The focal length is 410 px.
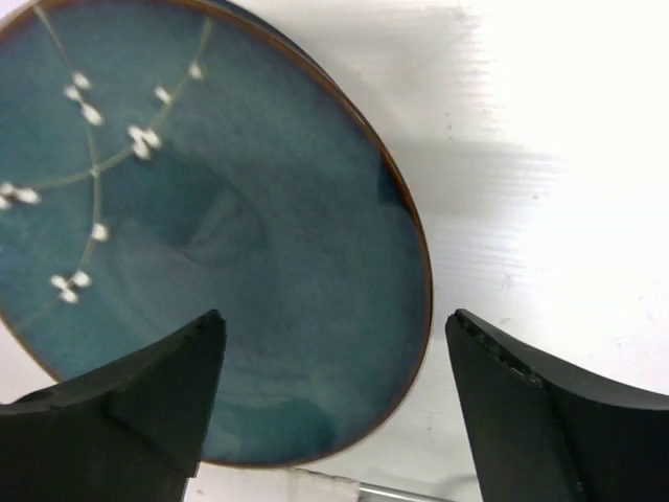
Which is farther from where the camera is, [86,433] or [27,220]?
[27,220]

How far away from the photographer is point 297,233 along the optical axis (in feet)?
0.607

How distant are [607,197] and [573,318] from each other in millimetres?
62

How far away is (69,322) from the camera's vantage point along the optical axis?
21.5 cm

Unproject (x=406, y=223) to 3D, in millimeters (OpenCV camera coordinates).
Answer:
(28, -13, 173)

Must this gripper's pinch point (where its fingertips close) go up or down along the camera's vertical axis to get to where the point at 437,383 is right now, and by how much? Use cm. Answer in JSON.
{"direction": "down", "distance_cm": 5.1}

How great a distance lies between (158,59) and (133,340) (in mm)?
143

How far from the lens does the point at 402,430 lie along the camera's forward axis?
25.5cm

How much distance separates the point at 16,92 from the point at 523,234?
0.724 feet

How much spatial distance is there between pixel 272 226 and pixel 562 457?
14.2 cm

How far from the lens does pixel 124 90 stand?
164mm

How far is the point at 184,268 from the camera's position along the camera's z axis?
0.205m

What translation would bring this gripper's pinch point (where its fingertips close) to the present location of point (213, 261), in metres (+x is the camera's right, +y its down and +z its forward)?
(-0.059, -0.019, 0.052)

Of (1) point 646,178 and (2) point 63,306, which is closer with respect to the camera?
(1) point 646,178

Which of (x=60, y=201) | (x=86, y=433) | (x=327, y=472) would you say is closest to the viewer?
(x=86, y=433)

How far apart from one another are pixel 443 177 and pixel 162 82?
123mm

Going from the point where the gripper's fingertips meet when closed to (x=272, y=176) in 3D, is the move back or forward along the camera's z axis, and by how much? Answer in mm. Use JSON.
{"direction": "forward", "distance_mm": 27}

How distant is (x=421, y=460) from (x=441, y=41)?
0.241 m

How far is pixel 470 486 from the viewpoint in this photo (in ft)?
0.870

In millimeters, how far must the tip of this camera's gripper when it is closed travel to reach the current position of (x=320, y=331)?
55

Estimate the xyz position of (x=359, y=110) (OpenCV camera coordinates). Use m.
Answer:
(0.009, -0.062, 0.179)

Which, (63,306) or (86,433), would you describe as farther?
(63,306)

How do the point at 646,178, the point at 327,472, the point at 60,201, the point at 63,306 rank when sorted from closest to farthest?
the point at 646,178, the point at 60,201, the point at 63,306, the point at 327,472

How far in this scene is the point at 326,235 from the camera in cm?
18.2

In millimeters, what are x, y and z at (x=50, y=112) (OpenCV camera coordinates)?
(-119, -58, 167)

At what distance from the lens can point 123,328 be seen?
8.60 inches

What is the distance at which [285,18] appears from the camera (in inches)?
6.67
